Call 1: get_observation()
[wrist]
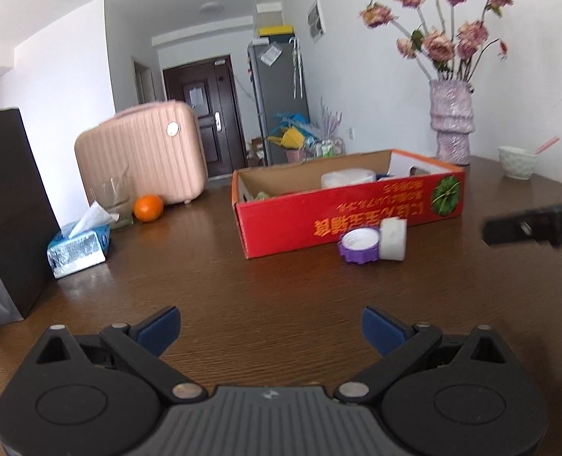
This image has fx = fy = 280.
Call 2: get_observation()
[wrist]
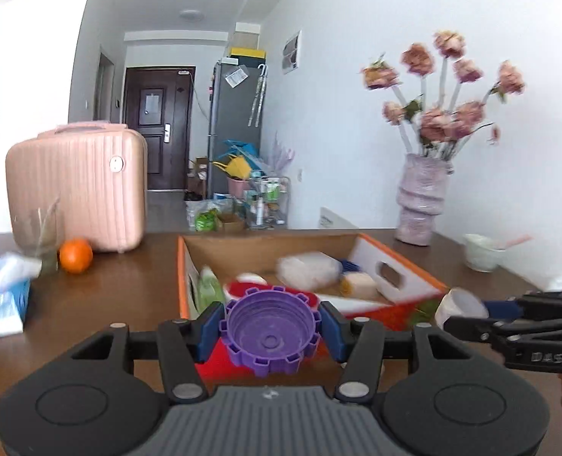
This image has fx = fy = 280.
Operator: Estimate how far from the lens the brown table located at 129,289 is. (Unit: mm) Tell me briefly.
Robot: Depth: 382 millimeters.
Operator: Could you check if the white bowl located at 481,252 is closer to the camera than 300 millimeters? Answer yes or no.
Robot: no
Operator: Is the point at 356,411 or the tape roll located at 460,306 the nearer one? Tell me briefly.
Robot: The point at 356,411, I think.
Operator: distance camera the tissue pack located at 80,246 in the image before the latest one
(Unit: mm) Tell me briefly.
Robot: Roughly 368 millimeters.
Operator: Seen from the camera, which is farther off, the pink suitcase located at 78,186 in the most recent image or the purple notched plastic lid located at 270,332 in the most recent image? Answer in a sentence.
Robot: The pink suitcase, it's more distant.
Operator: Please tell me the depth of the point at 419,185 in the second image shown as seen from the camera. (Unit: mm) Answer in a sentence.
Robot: The depth is 669 millimeters.
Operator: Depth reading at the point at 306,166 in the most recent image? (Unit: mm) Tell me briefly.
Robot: Roughly 1968 millimeters.
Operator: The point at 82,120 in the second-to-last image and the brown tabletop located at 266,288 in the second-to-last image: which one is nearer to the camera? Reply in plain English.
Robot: The brown tabletop located at 266,288 in the second-to-last image, it seems.
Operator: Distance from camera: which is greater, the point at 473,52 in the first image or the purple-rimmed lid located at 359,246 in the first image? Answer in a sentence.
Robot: The point at 473,52 in the first image lies farther out.
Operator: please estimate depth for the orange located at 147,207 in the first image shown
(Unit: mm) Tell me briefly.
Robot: Roughly 533 millimeters.
